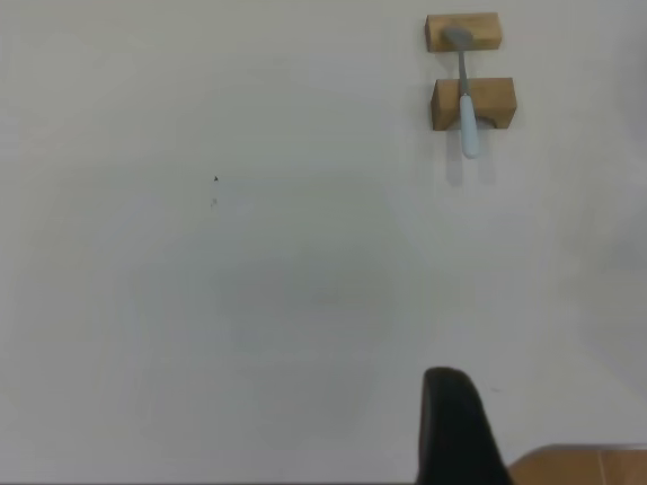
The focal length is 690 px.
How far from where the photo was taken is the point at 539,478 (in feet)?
4.566

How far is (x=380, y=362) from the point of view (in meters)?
0.475

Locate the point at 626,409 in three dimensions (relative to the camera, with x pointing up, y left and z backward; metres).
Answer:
(-0.110, -0.199, -0.458)

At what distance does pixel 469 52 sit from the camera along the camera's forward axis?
609 millimetres

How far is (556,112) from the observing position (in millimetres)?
577

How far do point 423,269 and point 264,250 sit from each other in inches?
4.69

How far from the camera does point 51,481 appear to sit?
44.1 centimetres

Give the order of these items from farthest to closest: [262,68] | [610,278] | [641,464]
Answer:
[641,464] > [262,68] > [610,278]

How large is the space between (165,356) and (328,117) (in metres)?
0.237

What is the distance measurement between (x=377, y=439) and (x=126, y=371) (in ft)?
0.579

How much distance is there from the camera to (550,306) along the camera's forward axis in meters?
0.494

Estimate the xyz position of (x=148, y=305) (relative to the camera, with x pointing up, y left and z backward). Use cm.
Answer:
(-4.5, 12.6, -49.7)

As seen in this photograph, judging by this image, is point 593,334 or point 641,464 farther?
point 641,464

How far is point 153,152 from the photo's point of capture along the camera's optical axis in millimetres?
561

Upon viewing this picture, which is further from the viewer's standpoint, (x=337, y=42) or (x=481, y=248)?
(x=337, y=42)

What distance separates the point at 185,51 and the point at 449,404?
0.558m

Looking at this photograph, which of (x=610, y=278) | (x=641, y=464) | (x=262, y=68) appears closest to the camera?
(x=610, y=278)

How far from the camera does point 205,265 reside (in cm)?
51.2

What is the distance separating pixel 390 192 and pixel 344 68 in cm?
13.1

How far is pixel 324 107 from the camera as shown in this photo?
0.581 m

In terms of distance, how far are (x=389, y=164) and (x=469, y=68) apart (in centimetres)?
12.2

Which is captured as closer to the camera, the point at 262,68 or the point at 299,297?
the point at 299,297

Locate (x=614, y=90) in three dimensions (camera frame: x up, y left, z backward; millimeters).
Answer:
(126, -242, -587)
